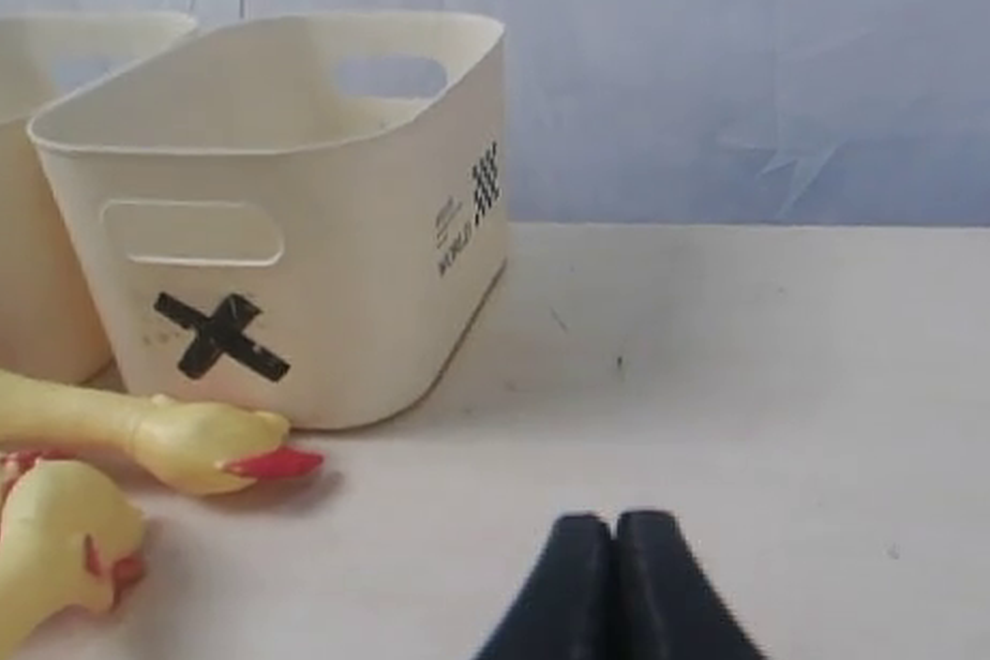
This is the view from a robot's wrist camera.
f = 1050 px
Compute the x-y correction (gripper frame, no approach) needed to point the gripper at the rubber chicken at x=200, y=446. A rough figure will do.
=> Left 0.17 metres / down 0.13 metres.
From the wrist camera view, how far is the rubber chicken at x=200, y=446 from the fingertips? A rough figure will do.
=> 0.36 metres.
